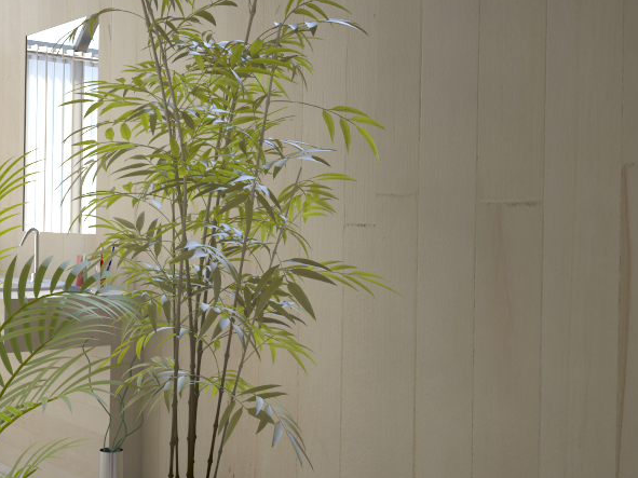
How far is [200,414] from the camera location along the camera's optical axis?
3.13 meters

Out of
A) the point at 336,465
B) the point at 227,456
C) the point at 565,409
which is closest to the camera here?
the point at 565,409

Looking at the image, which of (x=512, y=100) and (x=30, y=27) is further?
(x=30, y=27)

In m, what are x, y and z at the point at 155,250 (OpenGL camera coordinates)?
(-0.40, -0.03, -2.32)

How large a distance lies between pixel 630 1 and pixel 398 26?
640 millimetres

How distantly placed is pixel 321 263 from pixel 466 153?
18.2 inches

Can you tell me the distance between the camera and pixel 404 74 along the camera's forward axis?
2471mm

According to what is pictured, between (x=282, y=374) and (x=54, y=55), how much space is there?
1.89 metres

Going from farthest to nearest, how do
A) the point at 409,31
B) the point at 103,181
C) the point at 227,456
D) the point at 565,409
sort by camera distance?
the point at 103,181 → the point at 227,456 → the point at 409,31 → the point at 565,409

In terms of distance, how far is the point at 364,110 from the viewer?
258cm

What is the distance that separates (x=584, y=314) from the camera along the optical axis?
209 cm

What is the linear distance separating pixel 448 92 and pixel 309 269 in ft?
1.88

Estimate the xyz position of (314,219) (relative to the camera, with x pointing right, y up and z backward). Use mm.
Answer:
(-14, 55, -2720)

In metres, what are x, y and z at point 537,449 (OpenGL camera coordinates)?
(0.48, -0.47, -2.18)

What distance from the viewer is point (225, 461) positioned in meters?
3.03

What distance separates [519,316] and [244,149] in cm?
74

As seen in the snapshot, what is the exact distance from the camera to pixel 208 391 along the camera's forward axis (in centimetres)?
309

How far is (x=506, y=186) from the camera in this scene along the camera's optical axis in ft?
7.35

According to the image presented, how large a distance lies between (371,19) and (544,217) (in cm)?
75

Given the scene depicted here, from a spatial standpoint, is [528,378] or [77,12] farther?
[77,12]

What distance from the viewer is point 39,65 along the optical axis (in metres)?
4.02

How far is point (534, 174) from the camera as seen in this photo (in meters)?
2.19

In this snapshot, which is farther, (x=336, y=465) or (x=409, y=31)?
(x=336, y=465)
